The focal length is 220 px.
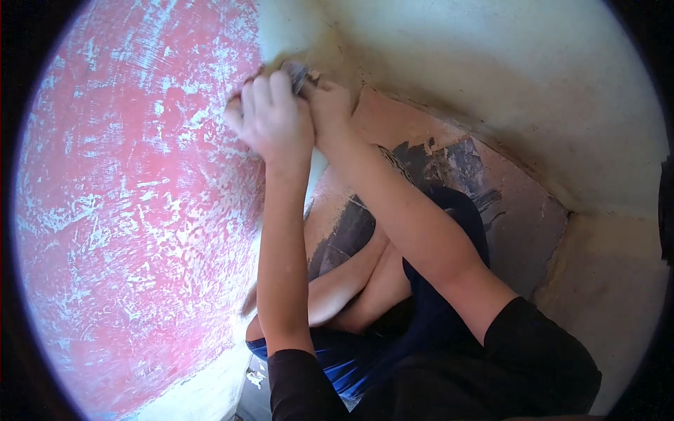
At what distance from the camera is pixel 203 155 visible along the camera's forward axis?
0.204 m

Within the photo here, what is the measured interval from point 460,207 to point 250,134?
307 millimetres

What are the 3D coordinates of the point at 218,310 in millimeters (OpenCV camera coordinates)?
(-263, 206, 357)

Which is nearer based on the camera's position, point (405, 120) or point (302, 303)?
point (302, 303)

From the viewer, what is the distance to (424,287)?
37.0 centimetres

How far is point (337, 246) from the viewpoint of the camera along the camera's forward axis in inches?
22.20

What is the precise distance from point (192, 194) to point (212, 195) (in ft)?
0.113

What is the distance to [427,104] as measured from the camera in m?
0.430

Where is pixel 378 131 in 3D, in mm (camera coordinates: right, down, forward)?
(84, -200, 517)

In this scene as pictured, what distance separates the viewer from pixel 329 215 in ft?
1.862

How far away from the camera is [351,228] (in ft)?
1.816

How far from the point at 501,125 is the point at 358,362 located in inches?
23.45

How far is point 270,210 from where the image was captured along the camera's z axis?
26.8cm

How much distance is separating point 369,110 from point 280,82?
0.368m

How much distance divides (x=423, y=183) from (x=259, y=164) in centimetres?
37.0

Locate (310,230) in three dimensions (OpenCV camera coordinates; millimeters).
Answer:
(-96, 53, 583)

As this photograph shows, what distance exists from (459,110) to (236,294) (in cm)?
62.0

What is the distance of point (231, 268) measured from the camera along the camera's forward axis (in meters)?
0.356

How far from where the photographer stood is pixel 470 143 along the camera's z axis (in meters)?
0.449
